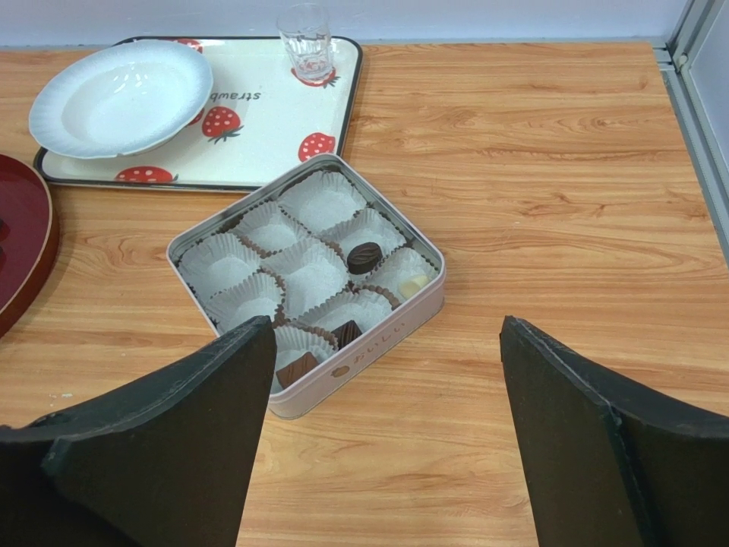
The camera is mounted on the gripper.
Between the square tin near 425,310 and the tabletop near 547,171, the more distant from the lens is the tabletop.
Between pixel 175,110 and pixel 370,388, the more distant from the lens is pixel 175,110.
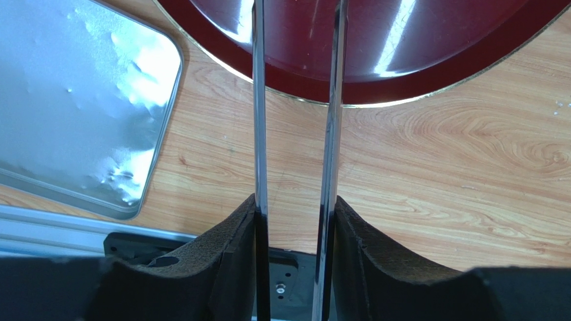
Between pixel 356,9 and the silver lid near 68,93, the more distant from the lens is the silver lid near 68,93.
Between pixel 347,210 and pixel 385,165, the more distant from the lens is pixel 385,165.
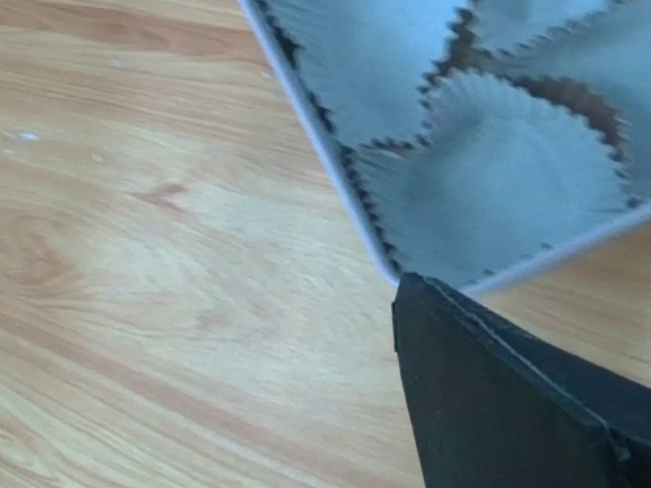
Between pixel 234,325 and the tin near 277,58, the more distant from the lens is pixel 234,325.
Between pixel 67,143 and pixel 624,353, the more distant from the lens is pixel 67,143.
